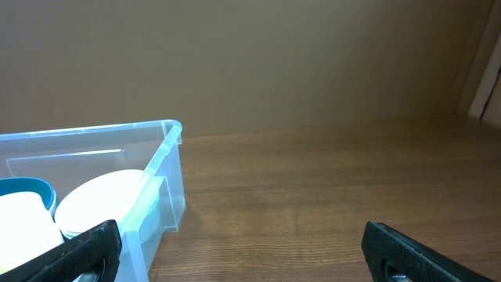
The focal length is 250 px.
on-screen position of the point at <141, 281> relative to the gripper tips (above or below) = below
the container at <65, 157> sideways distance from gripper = left: 285 mm
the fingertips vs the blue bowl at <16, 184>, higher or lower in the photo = lower
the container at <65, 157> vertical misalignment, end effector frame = down: 114 mm
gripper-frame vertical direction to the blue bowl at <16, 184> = down
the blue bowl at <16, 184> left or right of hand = left
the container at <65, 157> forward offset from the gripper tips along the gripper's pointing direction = 269 mm
